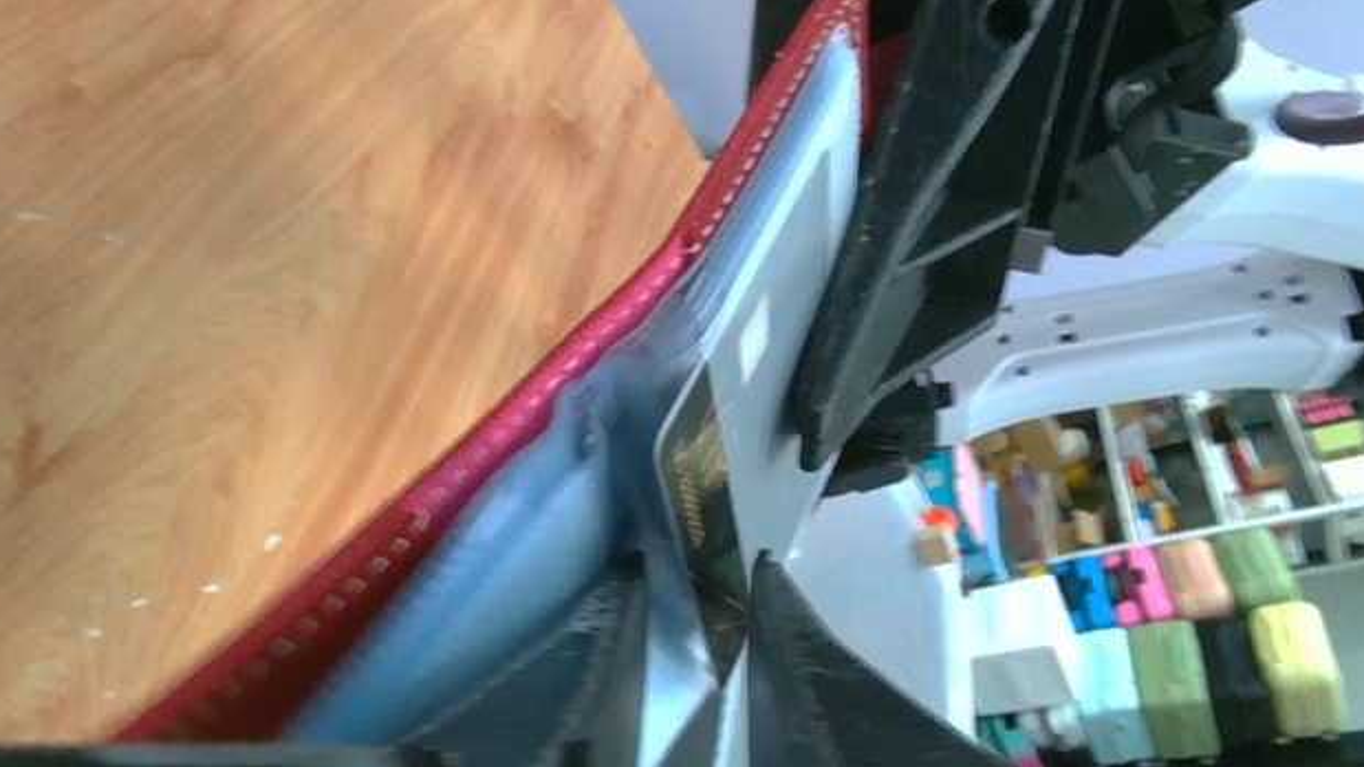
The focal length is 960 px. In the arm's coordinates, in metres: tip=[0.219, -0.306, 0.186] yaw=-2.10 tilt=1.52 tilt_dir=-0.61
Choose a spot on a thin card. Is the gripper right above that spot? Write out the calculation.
Thin card: at (690, 450)
Going straight down, the gripper lands at: (82, 746)
Offset right in the picture ≈ -0.030 m, ignoring height (the point only appears right of the landing spot because of the viewpoint)
Offset up in the picture ≈ -0.002 m
Picture right, in the arm's axes = (cos(yaw), sin(yaw)) = (cos(-2.10), sin(-2.10)) = (-0.505, -0.863)
Picture up, in the arm's axes = (-sin(yaw), cos(yaw)) = (0.863, -0.505)
Move = offset right * picture right + offset up * picture up = -0.030 * (-0.505, -0.863) + (-0.002) * (0.863, -0.505) = (0.013, 0.027) m
Target = tip + move = (0.219, -0.306) + (0.013, 0.027) = (0.232, -0.279) m
Length of the move = sqrt(0.013^2 + 0.027^2) = 0.030 m
Lined up (within 0.02 m)? 0.030 >= 0.02, so no
